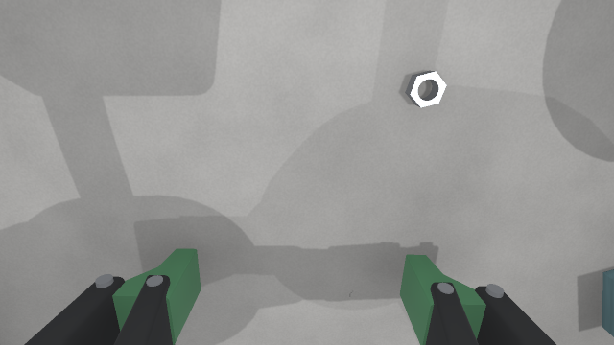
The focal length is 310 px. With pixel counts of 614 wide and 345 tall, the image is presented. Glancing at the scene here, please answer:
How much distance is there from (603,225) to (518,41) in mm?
82

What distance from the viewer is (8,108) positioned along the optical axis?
0.098 m

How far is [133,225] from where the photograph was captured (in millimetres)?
114

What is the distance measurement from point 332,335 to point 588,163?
0.118 m

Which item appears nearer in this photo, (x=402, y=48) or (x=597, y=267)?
(x=402, y=48)

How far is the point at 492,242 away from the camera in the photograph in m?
0.122

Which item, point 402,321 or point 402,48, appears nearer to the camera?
point 402,48

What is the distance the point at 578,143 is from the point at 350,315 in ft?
0.346

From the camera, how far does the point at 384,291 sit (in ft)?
0.422

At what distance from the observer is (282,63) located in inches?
3.77

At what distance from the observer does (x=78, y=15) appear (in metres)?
0.089

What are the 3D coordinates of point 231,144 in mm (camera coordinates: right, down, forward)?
(-25, -9, 104)

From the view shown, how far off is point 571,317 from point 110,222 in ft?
0.631

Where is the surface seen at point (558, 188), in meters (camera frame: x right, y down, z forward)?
(0.091, 0.006, 0.114)

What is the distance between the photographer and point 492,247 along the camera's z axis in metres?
0.122

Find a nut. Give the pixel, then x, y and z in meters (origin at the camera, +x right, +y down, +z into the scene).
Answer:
(434, 93), at (0.039, -0.025, 0.097)

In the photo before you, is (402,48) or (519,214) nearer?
(402,48)

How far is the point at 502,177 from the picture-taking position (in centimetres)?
11.2
